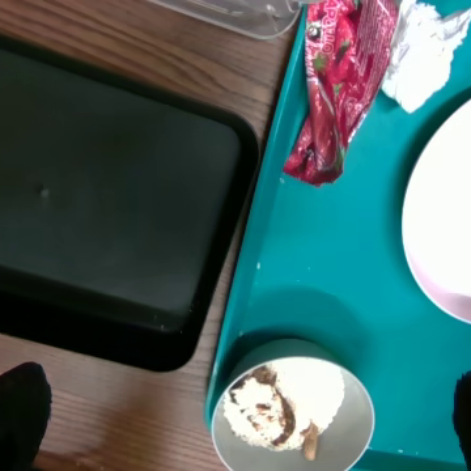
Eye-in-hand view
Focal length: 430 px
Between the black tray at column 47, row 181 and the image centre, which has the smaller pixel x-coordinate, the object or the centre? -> the object
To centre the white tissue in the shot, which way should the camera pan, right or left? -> right
